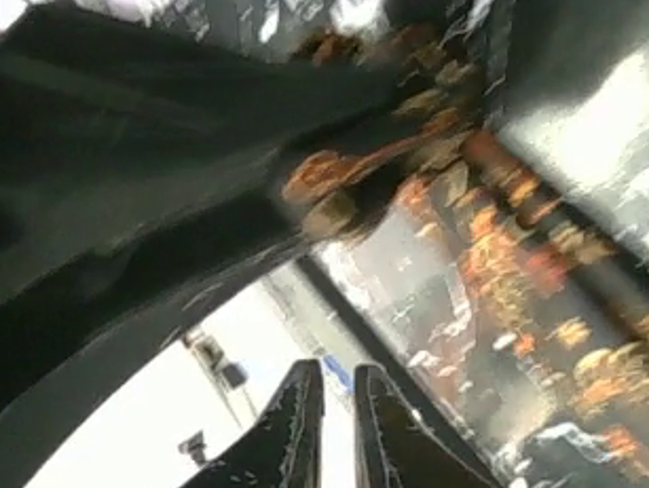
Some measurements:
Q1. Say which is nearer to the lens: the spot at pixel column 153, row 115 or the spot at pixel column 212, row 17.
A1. The spot at pixel column 153, row 115.

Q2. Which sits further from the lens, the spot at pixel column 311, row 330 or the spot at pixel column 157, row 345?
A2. Probably the spot at pixel column 311, row 330.

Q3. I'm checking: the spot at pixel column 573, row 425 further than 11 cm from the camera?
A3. yes

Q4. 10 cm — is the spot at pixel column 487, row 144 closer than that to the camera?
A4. no

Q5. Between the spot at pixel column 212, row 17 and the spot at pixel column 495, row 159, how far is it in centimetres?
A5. It comes to 17 cm.

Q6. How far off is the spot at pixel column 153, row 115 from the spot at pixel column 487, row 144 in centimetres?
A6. That's roughly 7 cm.

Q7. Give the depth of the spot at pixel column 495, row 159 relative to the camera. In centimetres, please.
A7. It's 17 cm away.

